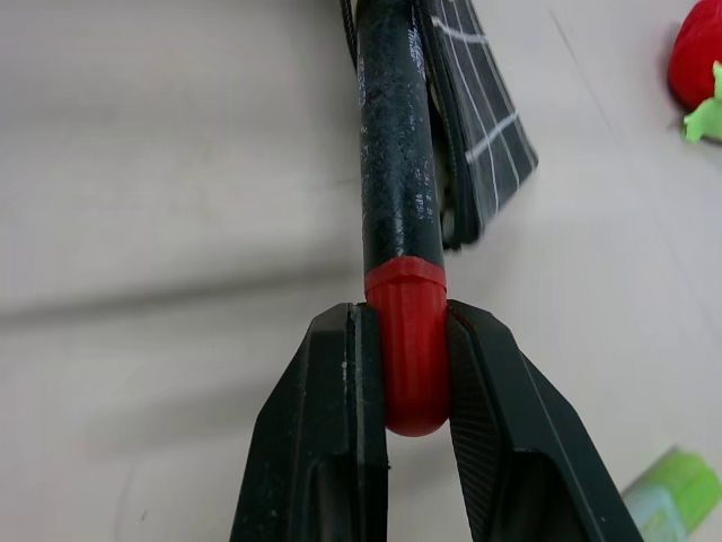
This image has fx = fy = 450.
what depth is the red marker @ (397,215) at
[millimeters] Digits only. Answer: 96
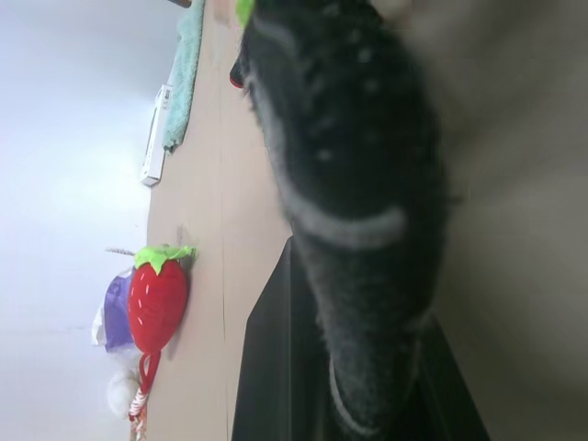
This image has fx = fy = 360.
what depth is point (173,258) at
[millimeters] Digits only. Answer: 360
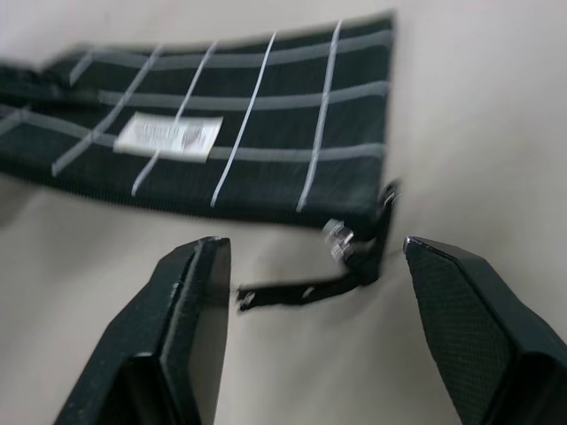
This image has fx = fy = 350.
what depth is point (132,165) at
[millimeters] Digits only. Answer: 173
